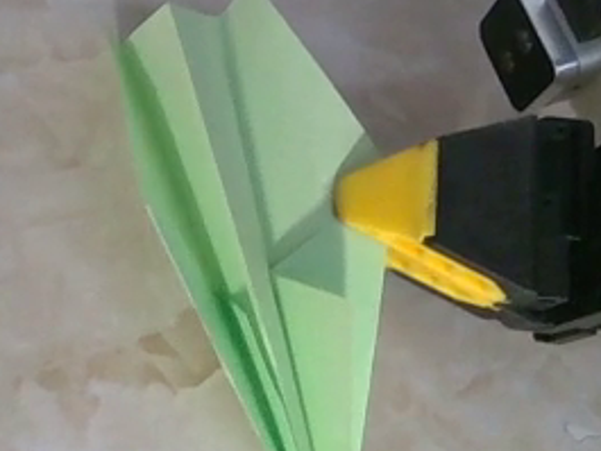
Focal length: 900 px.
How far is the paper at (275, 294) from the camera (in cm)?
30.2
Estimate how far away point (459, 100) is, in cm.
40.8
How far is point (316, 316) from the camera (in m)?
0.298
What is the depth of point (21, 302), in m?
0.286
